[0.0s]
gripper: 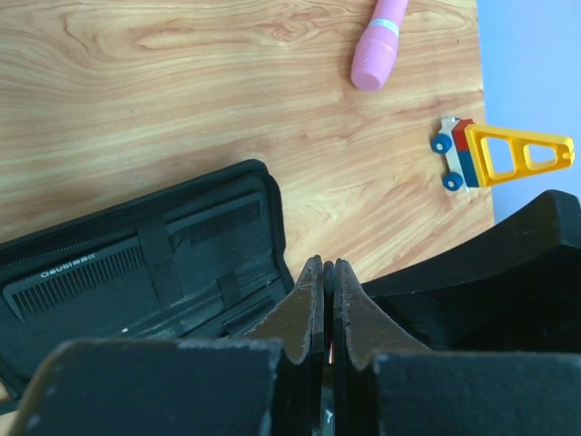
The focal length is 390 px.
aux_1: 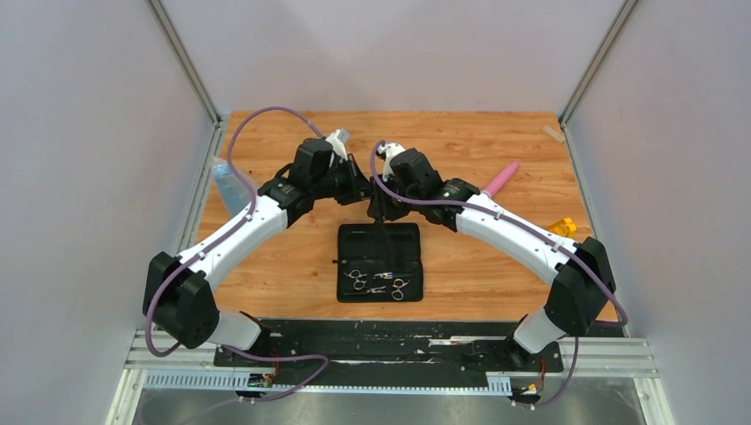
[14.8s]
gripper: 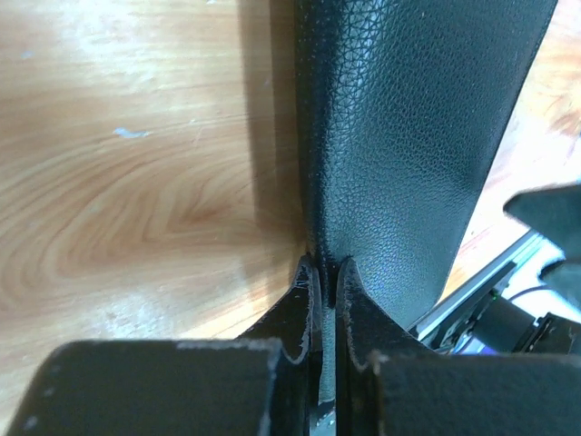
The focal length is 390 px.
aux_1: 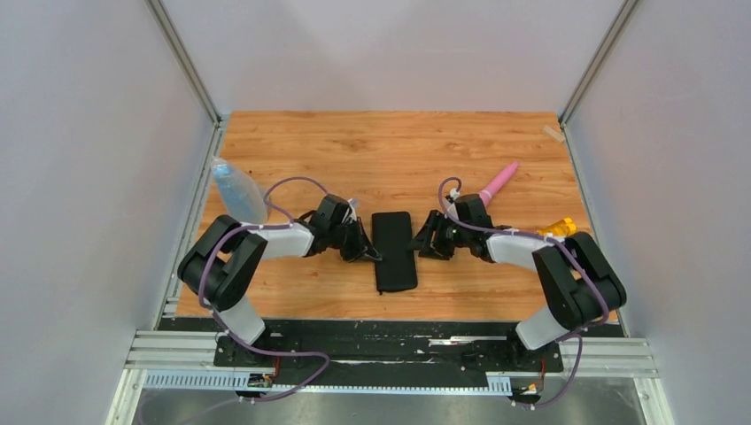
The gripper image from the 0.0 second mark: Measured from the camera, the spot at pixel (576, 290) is 0.106 m away.
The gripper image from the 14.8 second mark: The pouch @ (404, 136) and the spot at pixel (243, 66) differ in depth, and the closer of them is the spot at pixel (243, 66).
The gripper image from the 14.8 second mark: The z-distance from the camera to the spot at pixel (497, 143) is 0.203 m.
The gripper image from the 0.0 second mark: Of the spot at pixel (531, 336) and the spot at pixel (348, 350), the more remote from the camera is the spot at pixel (531, 336).
